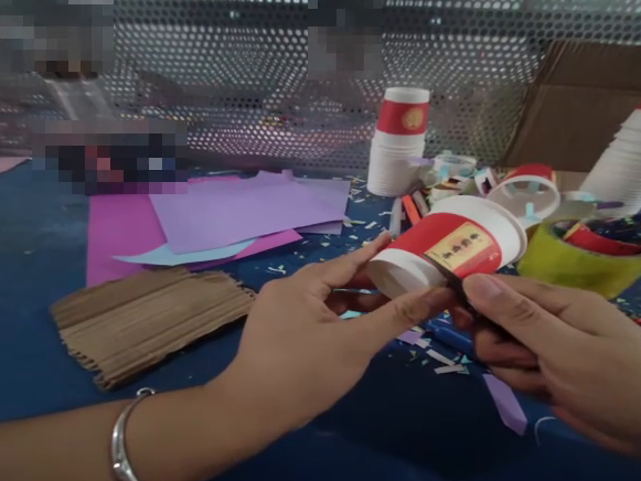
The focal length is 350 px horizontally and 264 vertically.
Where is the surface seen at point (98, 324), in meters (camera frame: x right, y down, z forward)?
(-0.170, 0.087, 0.272)

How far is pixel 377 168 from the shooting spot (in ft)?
1.649

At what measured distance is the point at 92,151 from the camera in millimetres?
527

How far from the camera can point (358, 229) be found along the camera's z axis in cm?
42.4

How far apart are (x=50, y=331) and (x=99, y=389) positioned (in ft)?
0.294

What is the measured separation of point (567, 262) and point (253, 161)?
0.536 m

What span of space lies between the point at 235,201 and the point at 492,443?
44.5 cm

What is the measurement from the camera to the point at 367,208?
0.477 meters

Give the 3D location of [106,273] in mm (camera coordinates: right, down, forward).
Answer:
(-203, 44, 347)

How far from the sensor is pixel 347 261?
7.80 inches

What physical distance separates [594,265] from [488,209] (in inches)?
6.17

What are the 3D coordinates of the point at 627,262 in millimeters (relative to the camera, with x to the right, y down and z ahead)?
(255, 23, 270)

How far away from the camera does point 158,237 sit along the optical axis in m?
0.406

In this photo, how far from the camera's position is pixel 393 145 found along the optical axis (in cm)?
46.9

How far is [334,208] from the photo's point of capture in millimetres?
477

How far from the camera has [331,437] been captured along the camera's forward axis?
7.24 inches
